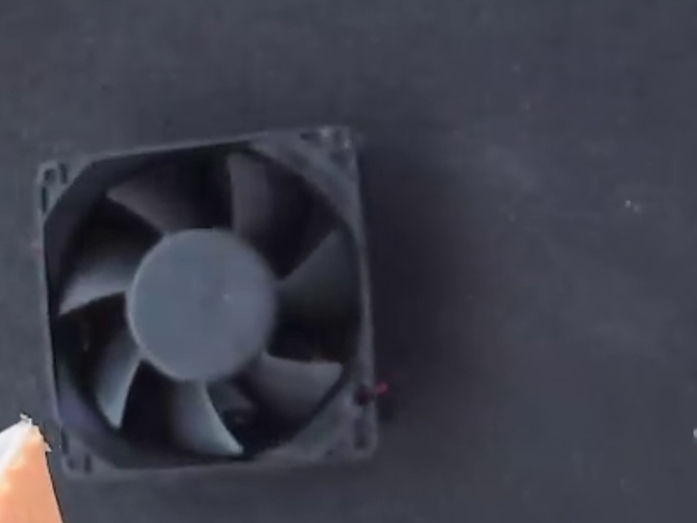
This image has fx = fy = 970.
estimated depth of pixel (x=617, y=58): 12 inches
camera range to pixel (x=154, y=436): 10 inches
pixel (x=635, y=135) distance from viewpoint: 12 inches
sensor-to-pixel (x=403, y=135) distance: 12 inches
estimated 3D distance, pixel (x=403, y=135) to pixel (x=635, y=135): 3 inches
